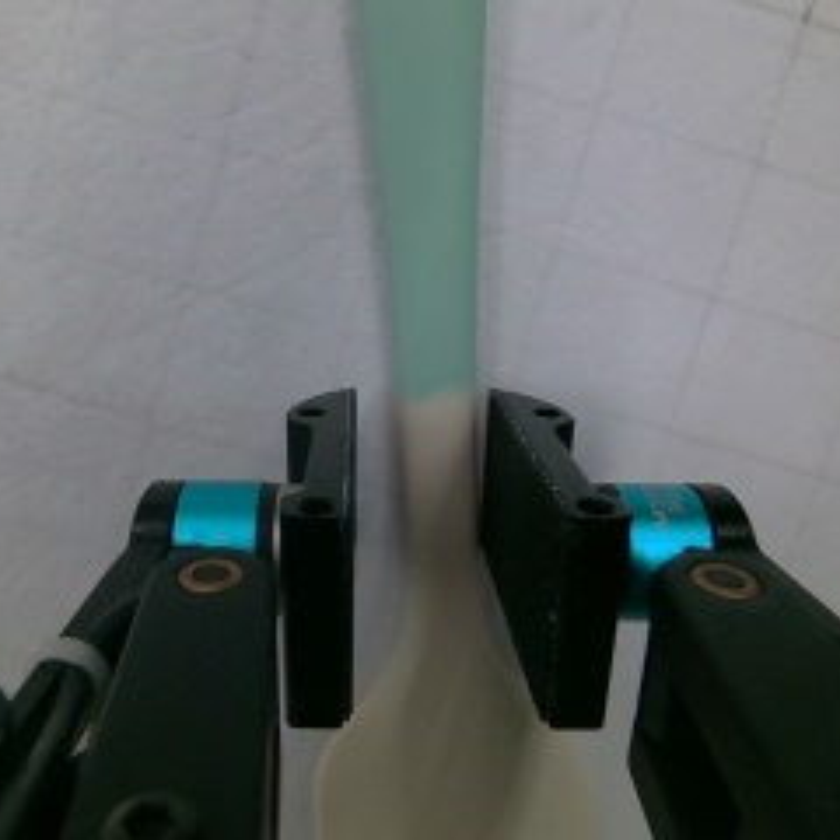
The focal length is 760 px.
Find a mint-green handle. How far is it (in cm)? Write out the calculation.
Location: (435, 113)
Endpoints: (379, 199), (477, 199)
Size in pixels = 477 - 379 = 98 px
Actual size ≈ 1.4 cm
Depth = focal length · actual size / size in pixels = 760 · 1.4 / 98 = 10.9 cm
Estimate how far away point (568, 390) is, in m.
0.109
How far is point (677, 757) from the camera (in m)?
0.064
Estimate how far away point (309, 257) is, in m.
0.106
